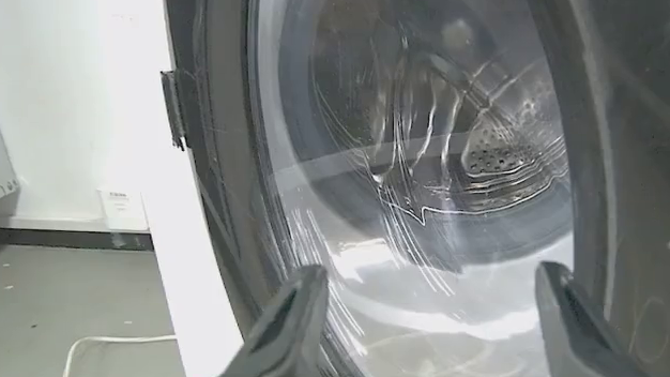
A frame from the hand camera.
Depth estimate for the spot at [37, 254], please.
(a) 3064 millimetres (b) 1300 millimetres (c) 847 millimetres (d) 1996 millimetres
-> (b)
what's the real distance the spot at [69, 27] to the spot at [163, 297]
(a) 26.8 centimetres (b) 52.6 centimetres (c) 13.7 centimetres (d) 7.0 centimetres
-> (b)
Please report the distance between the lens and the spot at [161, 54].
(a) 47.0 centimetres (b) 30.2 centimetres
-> (a)
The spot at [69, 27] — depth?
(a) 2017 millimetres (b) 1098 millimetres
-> (b)
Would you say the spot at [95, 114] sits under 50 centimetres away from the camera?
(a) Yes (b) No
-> (b)
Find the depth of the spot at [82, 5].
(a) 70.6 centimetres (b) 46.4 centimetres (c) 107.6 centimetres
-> (c)
